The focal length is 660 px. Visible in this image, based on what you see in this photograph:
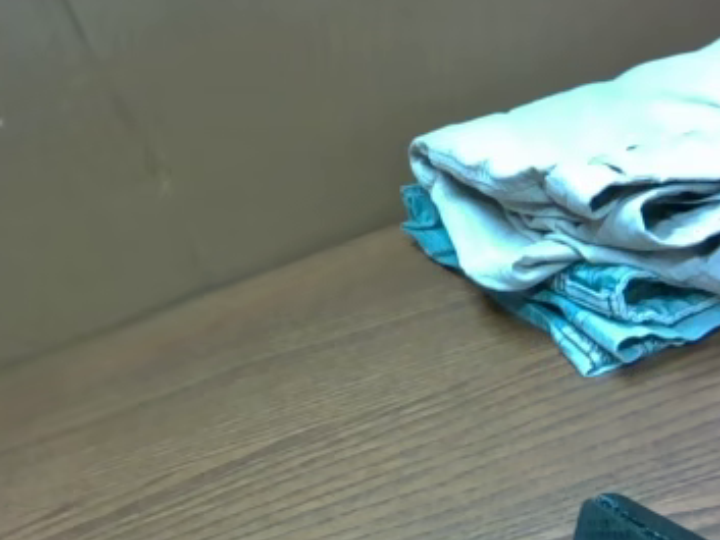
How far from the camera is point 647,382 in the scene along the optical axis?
1.174 ft

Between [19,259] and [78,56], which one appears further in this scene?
[19,259]

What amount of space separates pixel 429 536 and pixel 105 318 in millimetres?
436

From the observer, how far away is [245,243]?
0.617 metres

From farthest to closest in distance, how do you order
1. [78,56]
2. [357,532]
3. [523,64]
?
[523,64] → [78,56] → [357,532]

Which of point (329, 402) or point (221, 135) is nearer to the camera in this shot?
point (329, 402)

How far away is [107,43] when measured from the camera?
507 millimetres

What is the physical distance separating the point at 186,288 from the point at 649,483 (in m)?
0.445

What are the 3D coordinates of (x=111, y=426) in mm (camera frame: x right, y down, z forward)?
(-188, 119, 477)

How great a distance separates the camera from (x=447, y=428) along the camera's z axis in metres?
0.372

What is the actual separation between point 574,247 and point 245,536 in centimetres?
23.4

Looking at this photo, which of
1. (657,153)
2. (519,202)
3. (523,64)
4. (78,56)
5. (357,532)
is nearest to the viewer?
(357,532)

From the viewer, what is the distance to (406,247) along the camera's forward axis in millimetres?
578

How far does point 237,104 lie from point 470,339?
277mm

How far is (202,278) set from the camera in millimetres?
628

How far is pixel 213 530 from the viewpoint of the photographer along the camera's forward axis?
0.353 m

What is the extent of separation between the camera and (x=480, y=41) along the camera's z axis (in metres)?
0.562

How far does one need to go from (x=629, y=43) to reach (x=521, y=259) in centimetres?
30.1

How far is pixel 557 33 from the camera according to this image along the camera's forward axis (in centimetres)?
57.2

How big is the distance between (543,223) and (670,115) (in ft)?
0.329

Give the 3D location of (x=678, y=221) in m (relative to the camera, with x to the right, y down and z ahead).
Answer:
(0.149, -0.023, 0.340)

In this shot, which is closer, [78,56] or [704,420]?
[704,420]

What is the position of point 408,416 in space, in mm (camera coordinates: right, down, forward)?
(27, 85, 389)
